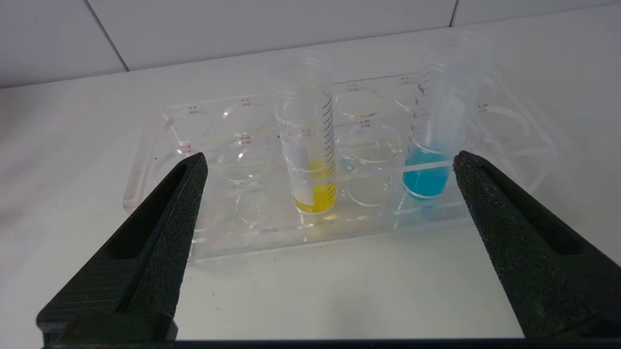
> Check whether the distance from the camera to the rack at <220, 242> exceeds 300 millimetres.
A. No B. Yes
A.
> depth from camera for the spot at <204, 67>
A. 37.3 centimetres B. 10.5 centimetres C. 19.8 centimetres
A.
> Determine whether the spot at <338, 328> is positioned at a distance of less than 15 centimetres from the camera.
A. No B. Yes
A.
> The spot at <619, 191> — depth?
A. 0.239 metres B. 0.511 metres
A.
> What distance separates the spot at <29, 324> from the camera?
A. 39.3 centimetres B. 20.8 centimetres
B.
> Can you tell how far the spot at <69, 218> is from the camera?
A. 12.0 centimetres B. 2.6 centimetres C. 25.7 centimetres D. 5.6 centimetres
C.
